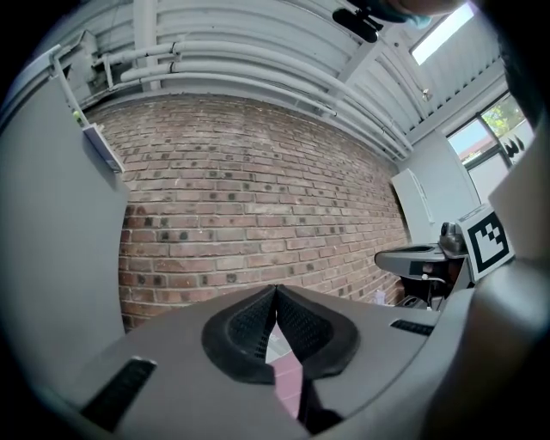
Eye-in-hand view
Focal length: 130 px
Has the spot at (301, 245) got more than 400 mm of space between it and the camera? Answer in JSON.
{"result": true}

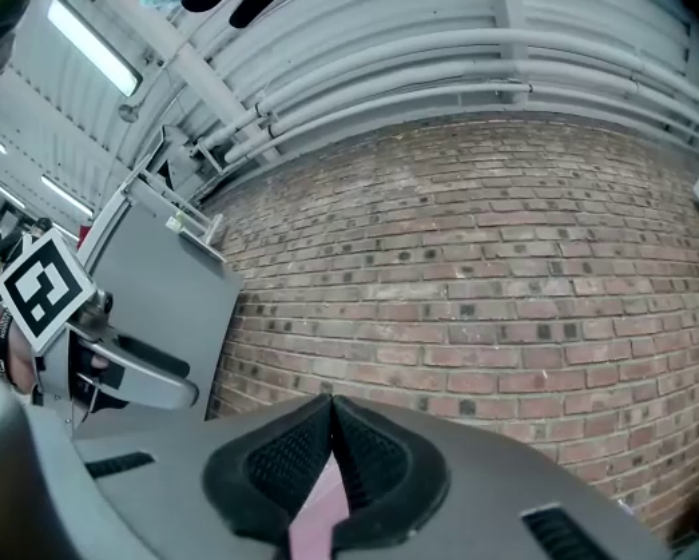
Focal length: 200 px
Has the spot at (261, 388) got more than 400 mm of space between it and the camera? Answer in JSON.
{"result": true}

